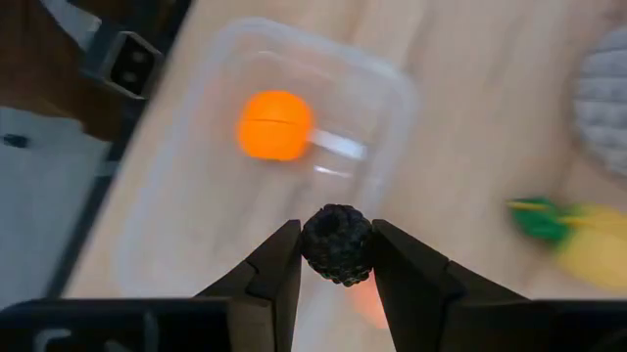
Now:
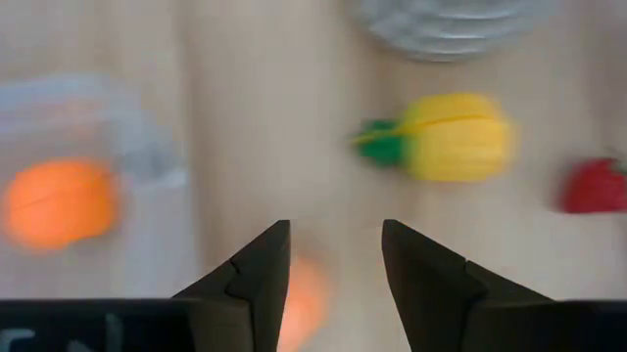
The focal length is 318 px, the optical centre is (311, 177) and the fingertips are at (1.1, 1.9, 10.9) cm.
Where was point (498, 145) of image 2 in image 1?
out of view
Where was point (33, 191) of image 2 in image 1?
[269, 111]
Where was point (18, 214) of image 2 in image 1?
[247, 123]
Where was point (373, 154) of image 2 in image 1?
[523, 222]
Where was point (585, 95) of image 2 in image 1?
out of view
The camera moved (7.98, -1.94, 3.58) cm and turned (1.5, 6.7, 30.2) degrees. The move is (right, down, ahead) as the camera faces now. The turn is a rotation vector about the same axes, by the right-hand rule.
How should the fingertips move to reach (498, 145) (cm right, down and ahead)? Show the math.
Match in image 1: out of view, so can't triangulate
Depth by eye ≈ 15.5 cm
Right of the camera = (x − centre x) × depth ÷ focal length = (498 − 311) × 15.5 ÷ 318 = 9.1 cm
Down from the camera = (y − centre y) × depth ÷ focal length = (145 − 177) × 15.5 ÷ 318 = -1.6 cm
Offset = (right, down, depth) − fingertips = (9.1, -1.6, 15.5) − (1.1, 1.9, 10.9) = (8.0, -3.5, 4.6) cm
Is that point where the fingertips would close? no
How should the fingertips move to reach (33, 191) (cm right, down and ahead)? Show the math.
Match in image 1: (269, 111)
Lens distortion: small
With the camera's turn undone = (269, 111) rotated by (-1.5, -6.7, -30.2) degrees = (206, 158)
Parallax in x = 206 − 33 = 173 px
Pixels from centre = 206 − 311 = -105 px
Depth = (focal length × move right − pixels from centre × move ahead) ÷ parallax = (318 × 7.98 − (-105) × 3.58) ÷ 173 = (2537.64 − (-375.9)) ÷ 173 = 2913.54 ÷ 173 = 16.8 cm
Right of the camera ≈ -14.9 cm
Down from the camera ≈ 0.7 cm
Offset = (right, down, depth) − fingertips = (-14.9, 0.7, 16.8) − (1.1, 1.9, 10.9) = (-16.0, -1.2, 5.9) cm
Is that point where the fingertips would close? no
